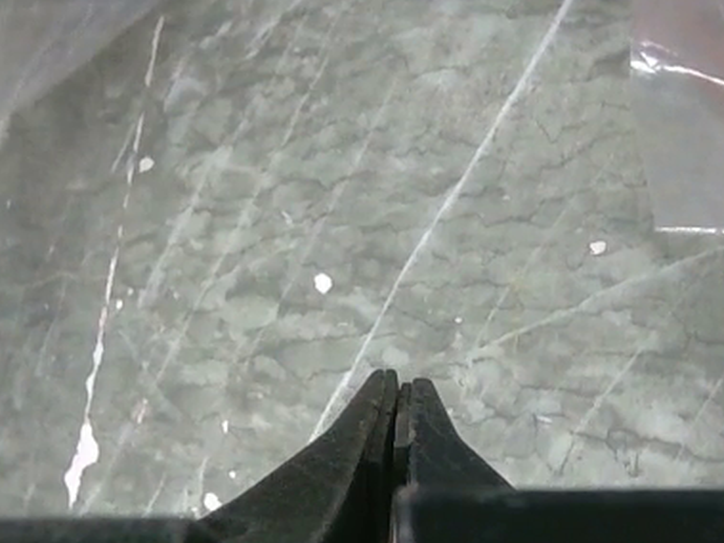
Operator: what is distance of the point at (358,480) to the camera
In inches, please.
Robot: 3.6 inches
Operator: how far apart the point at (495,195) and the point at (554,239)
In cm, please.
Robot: 2.4 centimetres
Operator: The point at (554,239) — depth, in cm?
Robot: 21.1 centimetres
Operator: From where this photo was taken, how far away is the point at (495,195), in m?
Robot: 0.224 metres
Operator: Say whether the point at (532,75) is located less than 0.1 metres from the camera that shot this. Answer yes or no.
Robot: no
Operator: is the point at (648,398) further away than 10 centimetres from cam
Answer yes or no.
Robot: yes
